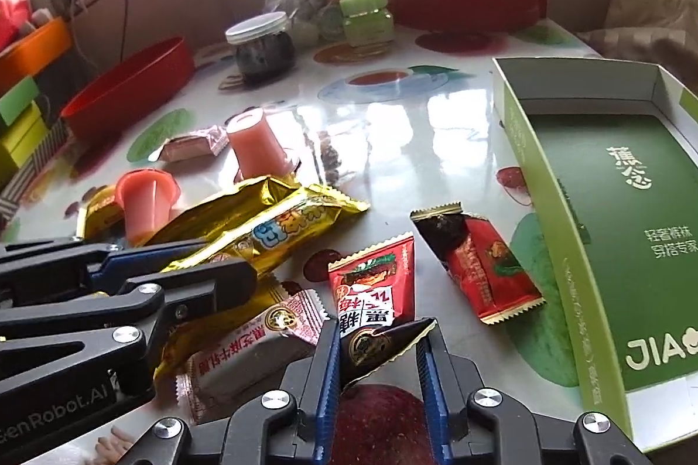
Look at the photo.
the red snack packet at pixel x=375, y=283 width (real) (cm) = 2.5
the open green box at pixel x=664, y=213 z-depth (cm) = 14.9
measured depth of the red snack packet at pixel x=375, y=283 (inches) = 4.9
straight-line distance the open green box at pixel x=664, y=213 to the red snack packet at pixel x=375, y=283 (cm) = 16.1
